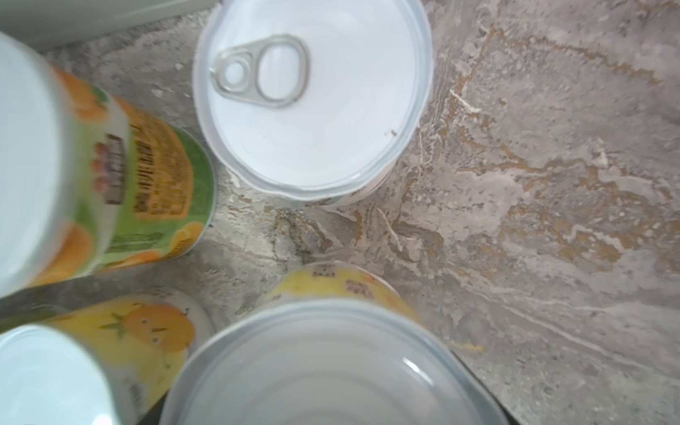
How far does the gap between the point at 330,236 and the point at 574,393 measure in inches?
5.07

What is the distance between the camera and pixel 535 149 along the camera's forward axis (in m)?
0.138

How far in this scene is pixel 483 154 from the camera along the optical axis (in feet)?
0.457

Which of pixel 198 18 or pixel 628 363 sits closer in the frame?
pixel 628 363

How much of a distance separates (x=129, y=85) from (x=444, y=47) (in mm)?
179

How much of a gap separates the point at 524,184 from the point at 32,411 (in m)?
0.218

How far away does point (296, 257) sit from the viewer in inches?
5.73

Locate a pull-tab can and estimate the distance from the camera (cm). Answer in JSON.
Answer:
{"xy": [312, 84], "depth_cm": 8.5}

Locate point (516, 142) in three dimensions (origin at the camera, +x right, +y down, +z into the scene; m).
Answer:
(0.083, -0.031, 0.138)

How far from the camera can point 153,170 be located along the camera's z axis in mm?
100

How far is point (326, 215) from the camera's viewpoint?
0.145 m

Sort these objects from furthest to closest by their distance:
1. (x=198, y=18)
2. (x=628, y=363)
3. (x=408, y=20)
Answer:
(x=198, y=18) → (x=628, y=363) → (x=408, y=20)

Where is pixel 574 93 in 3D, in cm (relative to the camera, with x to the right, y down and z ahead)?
(10.8, -5.2, 13.7)

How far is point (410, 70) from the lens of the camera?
82 mm

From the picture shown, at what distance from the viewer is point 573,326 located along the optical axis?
5.30 inches

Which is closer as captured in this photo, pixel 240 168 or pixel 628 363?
pixel 240 168

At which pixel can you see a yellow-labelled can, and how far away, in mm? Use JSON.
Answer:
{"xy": [336, 387], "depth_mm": 61}

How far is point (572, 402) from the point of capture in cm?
13.4

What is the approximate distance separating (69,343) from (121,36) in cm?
16.4
